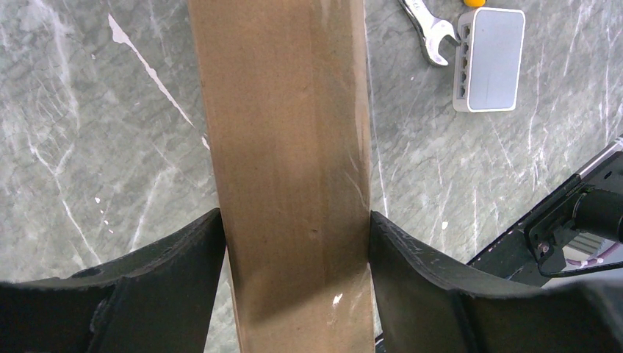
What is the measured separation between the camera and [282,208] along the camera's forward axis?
4.75 inches

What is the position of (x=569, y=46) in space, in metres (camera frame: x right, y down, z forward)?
(0.322, -0.164, 0.390)

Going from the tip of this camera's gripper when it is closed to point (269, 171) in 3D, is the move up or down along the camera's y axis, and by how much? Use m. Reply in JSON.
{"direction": "up", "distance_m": 0.020}

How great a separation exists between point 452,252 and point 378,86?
0.769 feet

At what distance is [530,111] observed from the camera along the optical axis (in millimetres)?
393

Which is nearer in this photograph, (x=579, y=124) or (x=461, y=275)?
(x=461, y=275)

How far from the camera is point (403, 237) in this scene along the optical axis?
0.11 meters

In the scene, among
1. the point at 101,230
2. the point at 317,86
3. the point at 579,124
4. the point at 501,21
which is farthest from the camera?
the point at 579,124

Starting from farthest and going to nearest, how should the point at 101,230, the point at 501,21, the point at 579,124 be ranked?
the point at 579,124
the point at 501,21
the point at 101,230

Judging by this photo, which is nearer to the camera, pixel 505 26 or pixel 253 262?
pixel 253 262

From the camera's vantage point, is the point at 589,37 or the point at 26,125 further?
the point at 589,37

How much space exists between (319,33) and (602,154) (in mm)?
541

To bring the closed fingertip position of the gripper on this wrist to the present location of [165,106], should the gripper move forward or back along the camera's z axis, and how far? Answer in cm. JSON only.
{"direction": "forward", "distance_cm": 11.7}

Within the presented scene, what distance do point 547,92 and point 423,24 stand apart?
0.21 m

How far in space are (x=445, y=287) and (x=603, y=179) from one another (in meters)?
0.55

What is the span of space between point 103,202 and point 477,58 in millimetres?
383

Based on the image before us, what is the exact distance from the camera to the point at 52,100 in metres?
0.24

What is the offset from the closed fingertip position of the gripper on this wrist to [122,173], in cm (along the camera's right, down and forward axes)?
(-15.4, -2.2, 11.8)

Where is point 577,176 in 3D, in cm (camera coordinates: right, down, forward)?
(38.0, -0.2, 44.6)

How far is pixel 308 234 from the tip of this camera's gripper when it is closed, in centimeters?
2.5

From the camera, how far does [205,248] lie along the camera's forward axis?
0.11 metres

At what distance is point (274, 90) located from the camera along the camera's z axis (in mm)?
111

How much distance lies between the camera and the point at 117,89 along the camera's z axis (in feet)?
0.83

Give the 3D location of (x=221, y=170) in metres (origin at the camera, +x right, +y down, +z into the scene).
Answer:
(-0.032, -0.003, 0.114)

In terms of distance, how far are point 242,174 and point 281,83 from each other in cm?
3.5

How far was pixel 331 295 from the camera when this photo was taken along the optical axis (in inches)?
5.25

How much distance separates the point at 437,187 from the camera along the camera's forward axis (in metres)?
0.37
